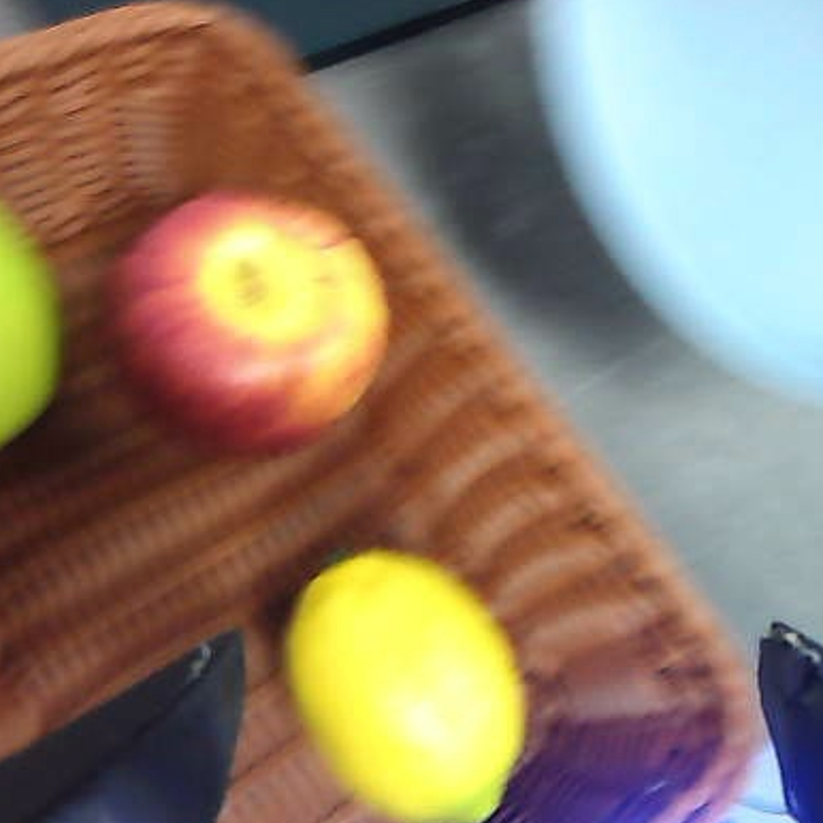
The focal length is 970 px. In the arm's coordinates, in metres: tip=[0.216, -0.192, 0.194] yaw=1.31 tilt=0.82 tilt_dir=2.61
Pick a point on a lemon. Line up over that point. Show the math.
Lemon: pixel (401, 674)
Where the gripper would land: (368, 770)
Error right in the image ≈ 0.006 m
Error up in the image ≈ 0.023 m
Image right, in the arm's axes = (cos(yaw), sin(yaw)) = (cos(1.31), sin(1.31)) = (0.258, 0.966)
Image up, in the arm's axes = (-sin(yaw), cos(yaw)) = (-0.966, 0.258)
Move = error right * image right + error up * image up = 0.006 * (0.258, 0.966) + 0.023 * (-0.966, 0.258) = (-0.021, 0.012) m
Goal = tip + move = (0.216, -0.192) + (-0.021, 0.012) = (0.195, -0.180) m
Length of the move = sqrt((-0.021)^2 + 0.012^2) = 0.024 m
Lined up to begin with (within 0.02 m)? 0.024 >= 0.02, so no
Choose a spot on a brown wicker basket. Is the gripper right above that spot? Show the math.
Brown wicker basket: pixel (33, 585)
Where the gripper would land: (368, 770)
Error right in the image ≈ -0.094 m
Error up in the image ≈ 0.054 m
Image right, in the arm's axes = (cos(yaw), sin(yaw)) = (cos(1.31), sin(1.31)) = (0.258, 0.966)
Image up, in the arm's axes = (-sin(yaw), cos(yaw)) = (-0.966, 0.258)
Move = error right * image right + error up * image up = -0.094 * (0.258, 0.966) + 0.054 * (-0.966, 0.258) = (-0.076, -0.077) m
Goal = tip + move = (0.216, -0.192) + (-0.076, -0.077) = (0.140, -0.269) m
Length of the move = sqrt((-0.076)^2 + (-0.077)^2) = 0.108 m
Lined up (within 0.02 m)? 0.108 >= 0.02, so no
